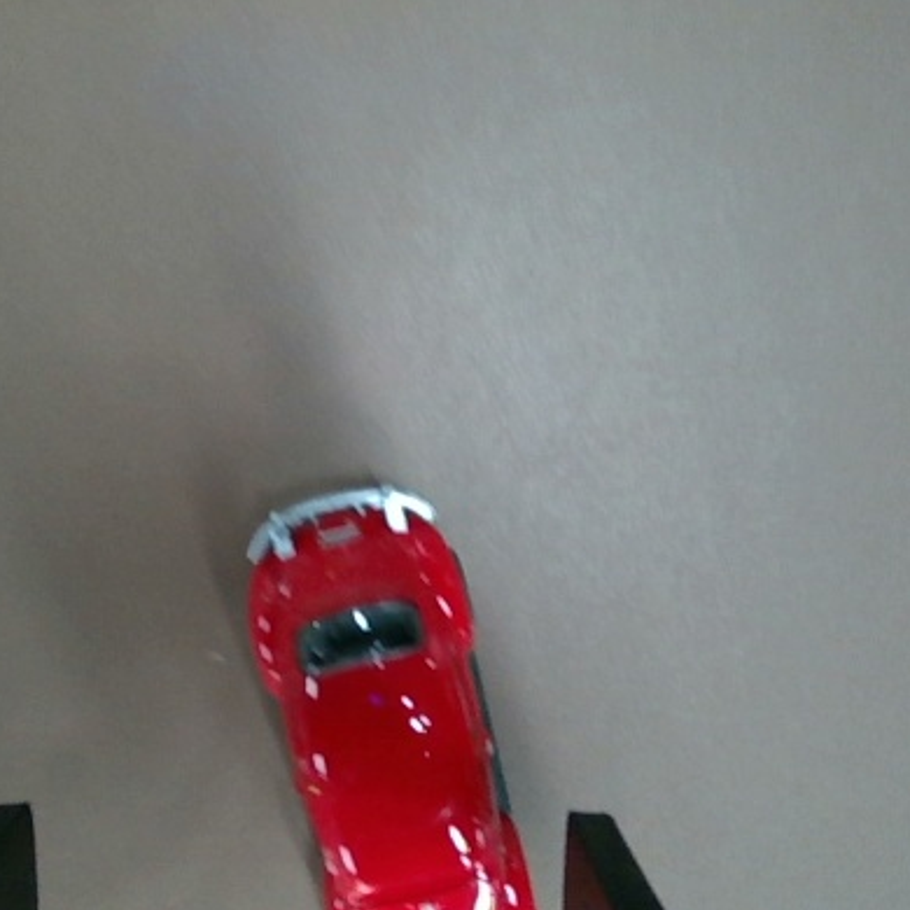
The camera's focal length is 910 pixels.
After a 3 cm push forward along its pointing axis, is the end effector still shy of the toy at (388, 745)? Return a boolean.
False
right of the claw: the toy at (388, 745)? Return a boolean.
True
